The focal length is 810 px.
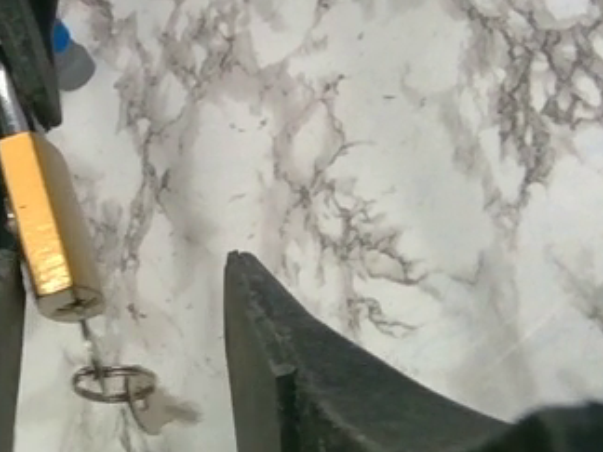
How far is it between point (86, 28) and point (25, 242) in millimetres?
496

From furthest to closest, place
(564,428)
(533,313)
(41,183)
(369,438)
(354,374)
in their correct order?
(533,313)
(41,183)
(354,374)
(369,438)
(564,428)

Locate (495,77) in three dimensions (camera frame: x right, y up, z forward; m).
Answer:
(0.103, 0.082, 0.461)

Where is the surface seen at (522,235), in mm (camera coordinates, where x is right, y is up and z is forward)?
(101, -3, 408)

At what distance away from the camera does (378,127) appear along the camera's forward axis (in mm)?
465

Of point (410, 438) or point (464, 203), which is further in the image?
point (464, 203)

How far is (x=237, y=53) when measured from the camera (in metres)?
0.53

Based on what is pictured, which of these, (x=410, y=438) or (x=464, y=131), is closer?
(x=410, y=438)

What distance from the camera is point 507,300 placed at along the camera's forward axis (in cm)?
39.2

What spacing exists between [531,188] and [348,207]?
3.52 inches

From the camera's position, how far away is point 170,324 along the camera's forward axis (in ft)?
1.43

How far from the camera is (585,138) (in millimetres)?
426

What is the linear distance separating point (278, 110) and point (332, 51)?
2.08 inches

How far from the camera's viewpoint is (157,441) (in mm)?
401

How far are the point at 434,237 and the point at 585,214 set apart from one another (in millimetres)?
68

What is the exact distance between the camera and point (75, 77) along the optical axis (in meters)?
0.56

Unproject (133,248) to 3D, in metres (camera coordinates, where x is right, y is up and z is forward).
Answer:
(-0.099, -0.013, 0.469)

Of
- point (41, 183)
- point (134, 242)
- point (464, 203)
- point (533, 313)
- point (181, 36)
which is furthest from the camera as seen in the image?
point (181, 36)

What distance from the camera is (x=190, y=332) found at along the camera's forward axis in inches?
16.88

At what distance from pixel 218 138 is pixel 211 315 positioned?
12.0cm

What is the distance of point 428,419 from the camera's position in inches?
3.03

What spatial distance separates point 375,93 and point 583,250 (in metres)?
0.15

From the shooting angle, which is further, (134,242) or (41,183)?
(134,242)
